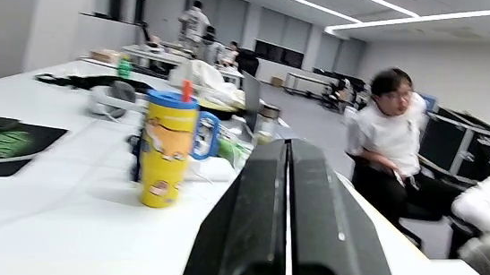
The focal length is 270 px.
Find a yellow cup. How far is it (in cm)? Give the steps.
Position in the image: (168, 150)
Opposite edges: (171, 204), (185, 103)
Size in pixels = √((185 − 171)² + (204 − 103)²) = 102 px
Physical size ≈ 19.3 cm
Depth = focal length × physical size / size in pixels = 270 × 19.3 / 102 = 51.1 cm
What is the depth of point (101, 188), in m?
0.51
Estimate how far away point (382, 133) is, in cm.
146.9
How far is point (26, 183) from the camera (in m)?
0.47
